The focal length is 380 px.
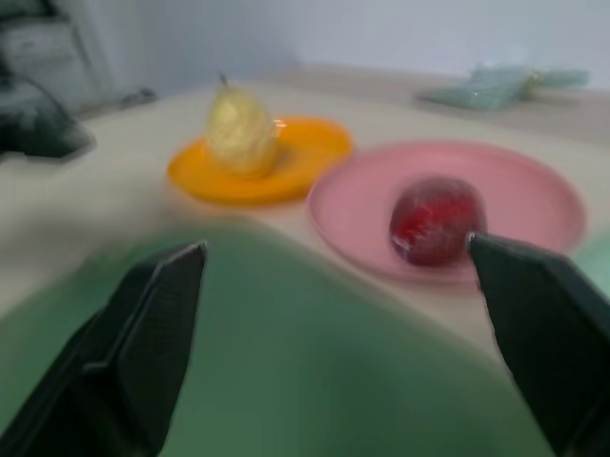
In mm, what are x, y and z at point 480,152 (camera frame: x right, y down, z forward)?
(163, -68, 340)

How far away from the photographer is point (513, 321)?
79mm

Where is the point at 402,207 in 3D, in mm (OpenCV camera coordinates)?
(65, -13, 240)

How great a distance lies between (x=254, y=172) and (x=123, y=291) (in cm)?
30.8

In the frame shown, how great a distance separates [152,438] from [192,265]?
0.036m

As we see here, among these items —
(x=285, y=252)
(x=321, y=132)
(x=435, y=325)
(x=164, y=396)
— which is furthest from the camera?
(x=321, y=132)

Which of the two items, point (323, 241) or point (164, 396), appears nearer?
point (164, 396)

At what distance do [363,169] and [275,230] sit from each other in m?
0.109

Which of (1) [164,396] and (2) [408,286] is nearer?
(1) [164,396]

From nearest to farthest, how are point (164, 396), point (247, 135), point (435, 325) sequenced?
point (164, 396) → point (435, 325) → point (247, 135)

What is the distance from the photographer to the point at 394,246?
0.247 m

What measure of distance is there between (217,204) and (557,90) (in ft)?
1.603

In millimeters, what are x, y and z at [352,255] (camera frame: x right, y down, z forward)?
(34, 18, 250)

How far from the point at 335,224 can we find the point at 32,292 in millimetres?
233

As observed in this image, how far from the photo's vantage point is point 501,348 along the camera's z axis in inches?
3.29

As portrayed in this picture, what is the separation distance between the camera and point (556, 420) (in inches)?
2.64

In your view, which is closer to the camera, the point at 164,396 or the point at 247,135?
the point at 164,396

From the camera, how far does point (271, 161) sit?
0.373 meters

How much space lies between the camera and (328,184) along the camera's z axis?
0.328 metres

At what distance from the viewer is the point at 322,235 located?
27.1 centimetres

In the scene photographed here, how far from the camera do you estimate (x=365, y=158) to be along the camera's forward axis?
36.0 centimetres

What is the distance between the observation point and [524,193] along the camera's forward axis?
29.2 centimetres
